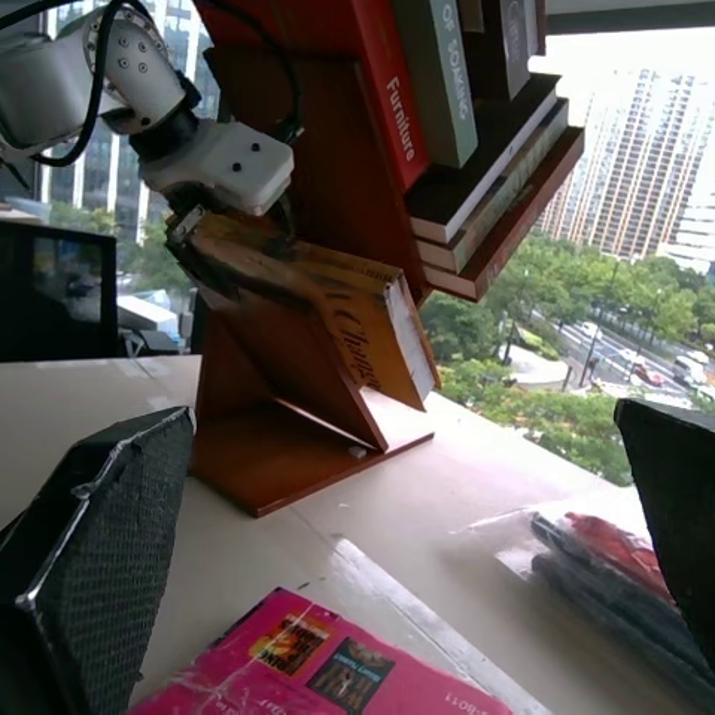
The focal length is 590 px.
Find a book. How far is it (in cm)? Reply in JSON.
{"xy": [444, 197], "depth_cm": 46.7}
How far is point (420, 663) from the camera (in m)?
0.298
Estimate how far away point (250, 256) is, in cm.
44.1
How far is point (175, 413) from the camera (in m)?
0.094
